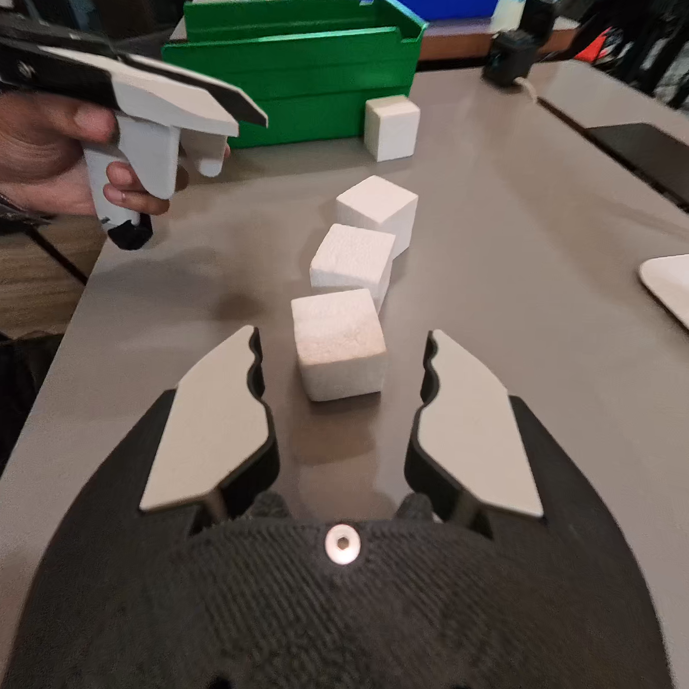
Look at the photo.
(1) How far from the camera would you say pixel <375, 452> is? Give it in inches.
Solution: 6.8 inches
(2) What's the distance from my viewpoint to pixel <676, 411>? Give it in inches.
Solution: 7.2 inches
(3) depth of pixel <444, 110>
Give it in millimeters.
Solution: 441 millimeters
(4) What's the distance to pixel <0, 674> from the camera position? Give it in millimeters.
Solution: 126 millimeters
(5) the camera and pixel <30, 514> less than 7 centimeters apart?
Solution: no
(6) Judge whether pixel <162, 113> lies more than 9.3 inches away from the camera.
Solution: no
